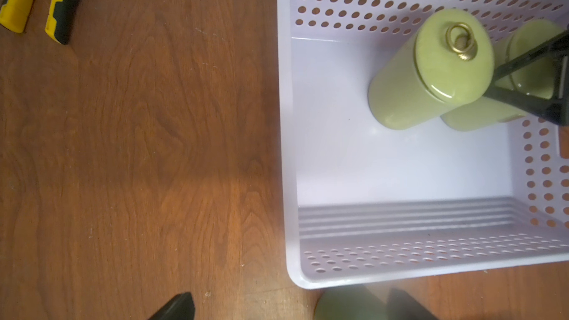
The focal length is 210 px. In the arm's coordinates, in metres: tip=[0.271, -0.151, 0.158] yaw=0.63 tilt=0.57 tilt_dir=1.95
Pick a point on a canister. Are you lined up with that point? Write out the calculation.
Canister: at (437, 74)
Where the gripper would land: (273, 236)
Offset right in the picture ≈ 0.135 m
Offset up in the picture ≈ 0.139 m
Picture right, in the arm's axes = (cos(yaw), sin(yaw)) = (cos(0.63), sin(0.63)) = (0.808, 0.589)
Picture up, in the arm's axes = (-sin(yaw), cos(yaw)) = (-0.589, 0.808)
Move = offset right × picture right + offset up × picture up = 0.135 × (0.808, 0.589) + 0.139 × (-0.589, 0.808) = (0.027, 0.192) m
New position = tip + move = (0.271, -0.151) + (0.027, 0.192) = (0.298, 0.041) m
Length of the move = √(0.027² + 0.192²) = 0.194 m
Lined up (within 0.02 m)? 0.194 ≥ 0.02, so no
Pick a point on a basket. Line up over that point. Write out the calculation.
Basket: at (426, 199)
Where the gripper would land: (273, 236)
Offset right in the picture ≈ 0.197 m
Offset up in the picture ≈ 0.037 m
Picture right, in the arm's axes = (cos(yaw), sin(yaw)) = (cos(0.63), sin(0.63)) = (0.808, 0.589)
Picture up, in the arm's axes = (-sin(yaw), cos(yaw)) = (-0.589, 0.808)
Move = offset right × picture right + offset up × picture up = 0.197 × (0.808, 0.589) + 0.037 × (-0.589, 0.808) = (0.137, 0.146) m
New position = tip + move = (0.271, -0.151) + (0.137, 0.146) = (0.408, -0.005) m
Length of the move = √(0.137² + 0.146²) = 0.200 m
Lined up before the move (within 0.02 m)? 0.200 ≥ 0.02, so no
